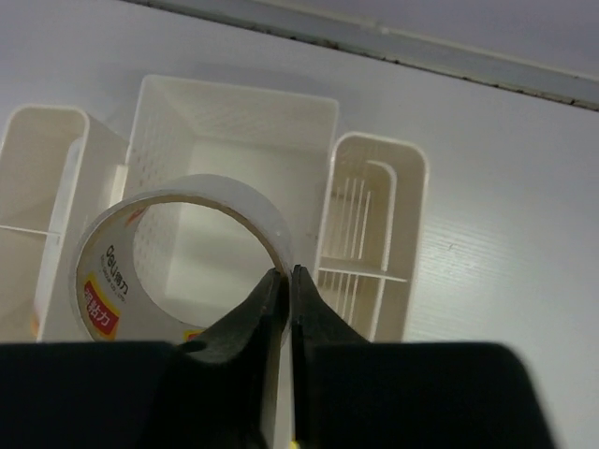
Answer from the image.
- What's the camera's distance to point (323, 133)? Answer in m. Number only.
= 0.248
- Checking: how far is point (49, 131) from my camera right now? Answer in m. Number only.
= 0.191
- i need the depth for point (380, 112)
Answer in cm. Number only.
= 32.3
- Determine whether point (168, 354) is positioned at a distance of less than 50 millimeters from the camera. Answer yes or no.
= yes
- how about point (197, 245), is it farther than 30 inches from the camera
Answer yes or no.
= no
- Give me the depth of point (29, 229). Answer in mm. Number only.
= 189
